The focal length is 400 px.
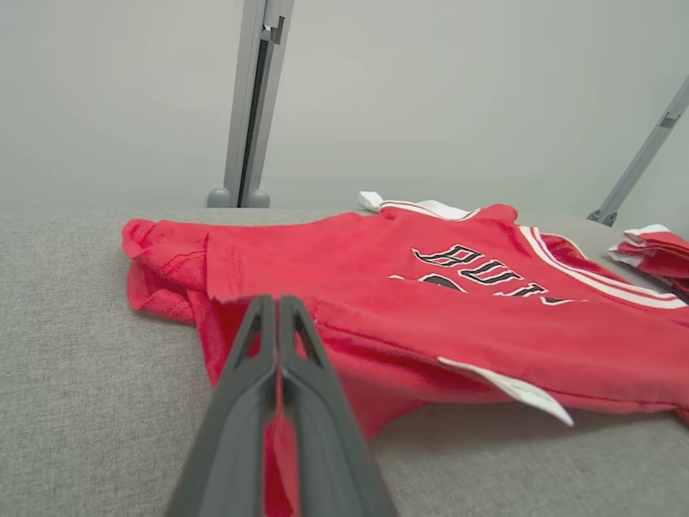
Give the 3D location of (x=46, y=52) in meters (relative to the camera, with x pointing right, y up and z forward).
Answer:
(-0.370, 0.260, 0.450)

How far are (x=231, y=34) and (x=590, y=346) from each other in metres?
0.557

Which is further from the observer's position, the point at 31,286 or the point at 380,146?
the point at 380,146

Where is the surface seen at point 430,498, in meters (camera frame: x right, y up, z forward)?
(0.036, -0.100, 0.165)

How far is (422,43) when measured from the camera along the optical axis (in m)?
0.679

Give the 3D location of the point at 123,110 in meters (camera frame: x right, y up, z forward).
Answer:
(-0.311, 0.211, 0.529)

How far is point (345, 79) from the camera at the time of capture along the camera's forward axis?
655 millimetres

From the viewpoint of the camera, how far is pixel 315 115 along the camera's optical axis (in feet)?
2.188

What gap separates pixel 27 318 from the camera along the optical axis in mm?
178

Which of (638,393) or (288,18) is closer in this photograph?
(638,393)

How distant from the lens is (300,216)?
14.53 inches

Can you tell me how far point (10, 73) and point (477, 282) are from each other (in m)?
0.588

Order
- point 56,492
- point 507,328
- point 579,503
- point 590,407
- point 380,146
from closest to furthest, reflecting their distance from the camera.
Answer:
point 56,492 < point 579,503 < point 590,407 < point 507,328 < point 380,146

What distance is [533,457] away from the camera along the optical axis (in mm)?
200

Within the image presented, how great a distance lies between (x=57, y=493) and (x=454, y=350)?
173 millimetres

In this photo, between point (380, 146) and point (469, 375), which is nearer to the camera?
point (469, 375)

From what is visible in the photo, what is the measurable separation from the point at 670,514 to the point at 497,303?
0.449 ft

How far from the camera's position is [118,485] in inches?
5.07

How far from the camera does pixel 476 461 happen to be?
18.7 cm

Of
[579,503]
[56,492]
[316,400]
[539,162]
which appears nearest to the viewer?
[316,400]

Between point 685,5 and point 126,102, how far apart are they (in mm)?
1091

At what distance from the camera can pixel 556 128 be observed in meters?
0.932

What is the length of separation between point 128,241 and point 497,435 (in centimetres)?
22.9
